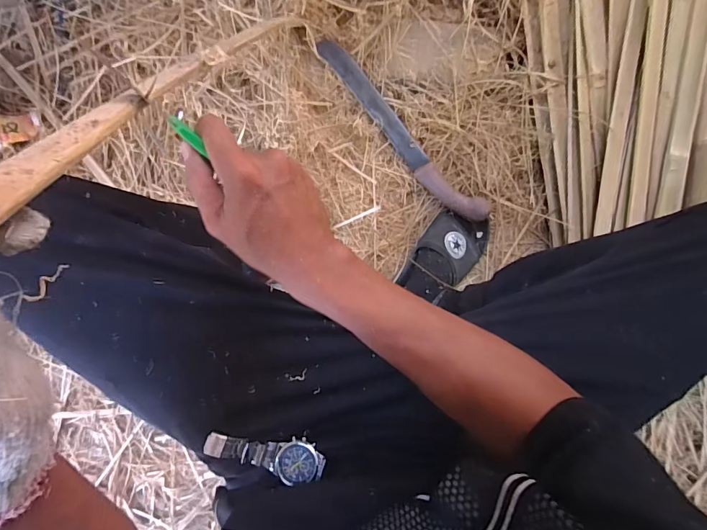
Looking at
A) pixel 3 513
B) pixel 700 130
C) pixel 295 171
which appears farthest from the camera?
pixel 700 130

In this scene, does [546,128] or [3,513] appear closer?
[3,513]

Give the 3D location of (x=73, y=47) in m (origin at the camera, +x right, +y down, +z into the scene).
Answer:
(-0.499, -0.387, 0.734)

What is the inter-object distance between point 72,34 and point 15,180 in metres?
0.801

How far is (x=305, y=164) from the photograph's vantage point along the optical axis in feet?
2.380

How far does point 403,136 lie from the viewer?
0.690 metres

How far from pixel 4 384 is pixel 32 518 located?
0.122 metres

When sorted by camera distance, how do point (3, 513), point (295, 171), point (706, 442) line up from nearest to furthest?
point (3, 513), point (295, 171), point (706, 442)

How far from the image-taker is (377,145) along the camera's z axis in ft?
2.314

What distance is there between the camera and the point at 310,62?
72.5cm

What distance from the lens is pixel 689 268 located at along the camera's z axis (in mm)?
379

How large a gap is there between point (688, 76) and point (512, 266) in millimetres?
377

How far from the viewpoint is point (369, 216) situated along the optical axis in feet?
2.303

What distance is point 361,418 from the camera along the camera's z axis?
0.379 meters

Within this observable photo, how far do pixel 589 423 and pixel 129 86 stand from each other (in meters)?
0.854

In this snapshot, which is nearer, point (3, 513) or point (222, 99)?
point (3, 513)

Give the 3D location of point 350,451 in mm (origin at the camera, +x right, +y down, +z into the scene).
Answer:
(-3, 168, 373)

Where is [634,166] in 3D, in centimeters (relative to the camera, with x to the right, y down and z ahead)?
(41.4, -14.5, 60.8)

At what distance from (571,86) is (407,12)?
11.12 inches

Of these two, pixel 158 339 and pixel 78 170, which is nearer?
pixel 158 339

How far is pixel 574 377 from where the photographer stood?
402mm

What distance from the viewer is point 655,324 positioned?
38.5cm

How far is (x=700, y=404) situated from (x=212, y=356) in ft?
2.603
